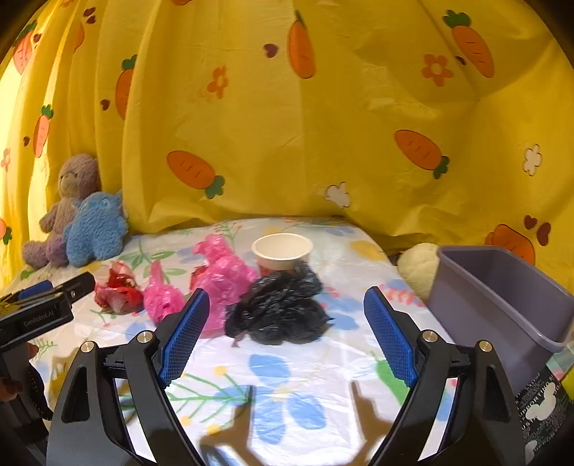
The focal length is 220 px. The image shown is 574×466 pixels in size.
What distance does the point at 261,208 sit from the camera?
19.84 inches

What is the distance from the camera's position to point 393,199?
48.5 centimetres

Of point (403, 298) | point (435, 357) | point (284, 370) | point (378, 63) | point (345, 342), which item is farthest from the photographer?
point (378, 63)

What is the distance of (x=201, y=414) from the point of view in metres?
0.137

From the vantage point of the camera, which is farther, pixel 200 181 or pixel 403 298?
pixel 200 181

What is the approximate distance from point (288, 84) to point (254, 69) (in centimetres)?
7.8

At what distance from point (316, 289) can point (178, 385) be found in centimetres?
17.4

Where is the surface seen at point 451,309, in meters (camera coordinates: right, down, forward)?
(0.200, 0.091, 0.201)

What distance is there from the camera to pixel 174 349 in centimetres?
6.8

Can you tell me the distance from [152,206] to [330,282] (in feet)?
1.387

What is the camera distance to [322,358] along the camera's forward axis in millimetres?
200

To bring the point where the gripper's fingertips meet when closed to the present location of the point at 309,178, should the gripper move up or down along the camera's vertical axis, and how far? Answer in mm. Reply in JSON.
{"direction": "up", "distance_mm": 145}

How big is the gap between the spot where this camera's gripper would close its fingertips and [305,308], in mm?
98

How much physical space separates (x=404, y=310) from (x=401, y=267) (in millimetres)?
191

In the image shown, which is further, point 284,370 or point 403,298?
point 403,298

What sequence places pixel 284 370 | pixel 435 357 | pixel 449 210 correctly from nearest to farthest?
pixel 435 357, pixel 284 370, pixel 449 210

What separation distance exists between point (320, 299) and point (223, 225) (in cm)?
30.2

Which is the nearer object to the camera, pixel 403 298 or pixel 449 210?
pixel 403 298

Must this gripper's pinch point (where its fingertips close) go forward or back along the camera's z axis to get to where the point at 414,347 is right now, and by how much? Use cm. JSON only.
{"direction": "back", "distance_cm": 6.5}

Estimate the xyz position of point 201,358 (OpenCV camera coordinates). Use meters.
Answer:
(-0.089, 0.133, 0.197)

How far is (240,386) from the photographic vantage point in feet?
0.561

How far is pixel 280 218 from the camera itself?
1.665ft

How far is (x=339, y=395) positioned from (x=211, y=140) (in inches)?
20.66

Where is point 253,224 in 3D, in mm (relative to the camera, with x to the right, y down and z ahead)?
(-72, -22, 491)

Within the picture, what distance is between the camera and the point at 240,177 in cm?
47.7

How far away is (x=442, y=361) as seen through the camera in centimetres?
5.2

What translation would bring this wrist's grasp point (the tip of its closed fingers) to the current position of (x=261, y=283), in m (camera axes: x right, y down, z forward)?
(-0.025, 0.013, 0.089)
